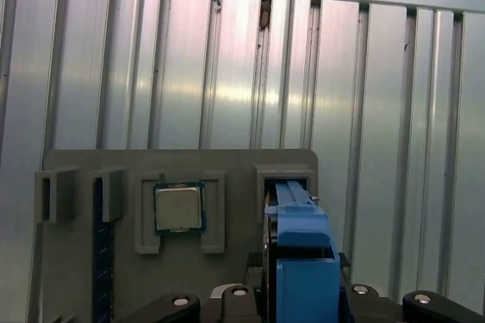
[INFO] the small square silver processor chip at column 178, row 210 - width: 1.3 inches
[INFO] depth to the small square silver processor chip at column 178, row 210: 9.7 inches
